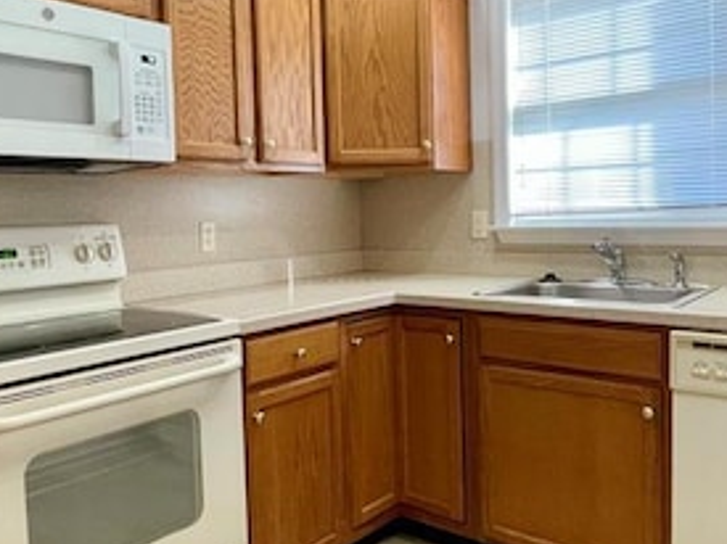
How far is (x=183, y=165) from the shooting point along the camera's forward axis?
221 cm

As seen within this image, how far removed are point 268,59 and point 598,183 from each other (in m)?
1.32

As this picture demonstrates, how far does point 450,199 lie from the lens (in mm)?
3128

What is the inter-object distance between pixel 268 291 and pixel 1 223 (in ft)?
3.22

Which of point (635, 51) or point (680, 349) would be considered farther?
point (635, 51)

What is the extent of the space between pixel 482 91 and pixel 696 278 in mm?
1111

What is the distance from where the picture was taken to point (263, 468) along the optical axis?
6.95ft

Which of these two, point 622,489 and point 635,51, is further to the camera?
point 635,51

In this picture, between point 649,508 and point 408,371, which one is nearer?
point 649,508

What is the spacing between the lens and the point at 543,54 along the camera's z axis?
2.87 metres

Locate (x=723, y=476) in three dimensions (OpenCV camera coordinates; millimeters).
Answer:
(935, 532, 1972)

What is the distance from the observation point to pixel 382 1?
8.94 ft

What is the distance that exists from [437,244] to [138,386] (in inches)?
69.4

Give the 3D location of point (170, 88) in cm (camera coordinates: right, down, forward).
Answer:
(-56, -54, 203)

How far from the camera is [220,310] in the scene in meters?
2.23

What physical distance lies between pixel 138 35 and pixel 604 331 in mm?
1567

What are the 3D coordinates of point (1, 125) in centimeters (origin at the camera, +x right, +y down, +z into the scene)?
(-87, -35, 166)

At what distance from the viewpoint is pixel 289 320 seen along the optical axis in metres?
2.16

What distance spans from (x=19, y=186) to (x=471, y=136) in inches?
70.9

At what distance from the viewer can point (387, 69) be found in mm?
2754

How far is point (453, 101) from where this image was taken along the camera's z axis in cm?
294
